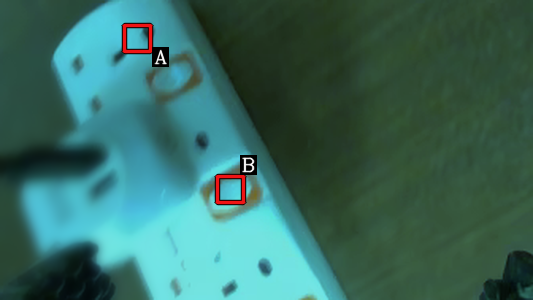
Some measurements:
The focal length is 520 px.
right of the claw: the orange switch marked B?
Nope
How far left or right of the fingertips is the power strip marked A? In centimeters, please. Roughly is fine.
Left: 7 cm
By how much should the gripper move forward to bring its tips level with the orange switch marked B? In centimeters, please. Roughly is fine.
9 cm
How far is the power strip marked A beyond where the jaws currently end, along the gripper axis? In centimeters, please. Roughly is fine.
14 cm
